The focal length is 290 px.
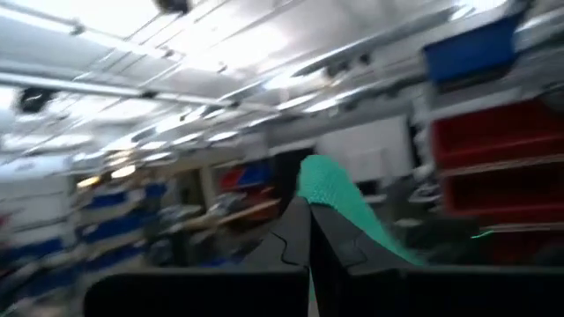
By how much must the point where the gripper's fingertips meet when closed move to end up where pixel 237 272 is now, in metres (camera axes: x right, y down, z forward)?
(-0.016, -0.005, -0.074)

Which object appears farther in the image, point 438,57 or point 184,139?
point 184,139

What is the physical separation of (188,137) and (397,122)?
152.40 inches

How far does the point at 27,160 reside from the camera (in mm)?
4410

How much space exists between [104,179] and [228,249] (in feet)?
9.830

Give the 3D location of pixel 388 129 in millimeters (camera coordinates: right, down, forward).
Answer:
(1767, -527, 4816)

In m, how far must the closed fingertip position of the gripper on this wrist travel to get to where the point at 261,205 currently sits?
4.005

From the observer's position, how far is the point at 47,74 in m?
3.207

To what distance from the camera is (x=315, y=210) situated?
9.1cm

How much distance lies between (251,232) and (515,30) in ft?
11.363

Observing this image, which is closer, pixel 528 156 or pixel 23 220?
pixel 528 156

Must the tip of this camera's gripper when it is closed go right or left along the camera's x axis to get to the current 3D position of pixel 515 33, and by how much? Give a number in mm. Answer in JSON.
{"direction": "right", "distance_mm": 1073}

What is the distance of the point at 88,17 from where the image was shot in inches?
103.46

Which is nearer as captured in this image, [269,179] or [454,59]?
[454,59]

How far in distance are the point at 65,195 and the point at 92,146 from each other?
907 millimetres

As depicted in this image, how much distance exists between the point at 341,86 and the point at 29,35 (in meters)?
4.008

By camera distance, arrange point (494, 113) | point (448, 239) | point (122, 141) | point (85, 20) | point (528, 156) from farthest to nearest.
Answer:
point (122, 141) > point (85, 20) > point (494, 113) > point (528, 156) > point (448, 239)

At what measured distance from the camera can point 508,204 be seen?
1.483 meters

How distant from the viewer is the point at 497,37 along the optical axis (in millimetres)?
1357

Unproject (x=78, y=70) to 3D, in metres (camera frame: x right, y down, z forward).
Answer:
(-2.454, -1.080, 3.380)

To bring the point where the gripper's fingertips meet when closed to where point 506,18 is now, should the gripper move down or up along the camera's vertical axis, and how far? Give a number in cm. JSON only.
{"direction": "up", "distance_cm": 69.3}

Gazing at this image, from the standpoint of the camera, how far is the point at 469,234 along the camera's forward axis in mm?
300

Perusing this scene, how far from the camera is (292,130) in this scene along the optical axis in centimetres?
575.8

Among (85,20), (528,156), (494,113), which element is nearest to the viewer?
(528,156)

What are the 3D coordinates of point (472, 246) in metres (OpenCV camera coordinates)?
(0.200, 0.090, 0.299)

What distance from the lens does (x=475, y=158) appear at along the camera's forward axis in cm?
152.3

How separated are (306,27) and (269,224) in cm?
270.9
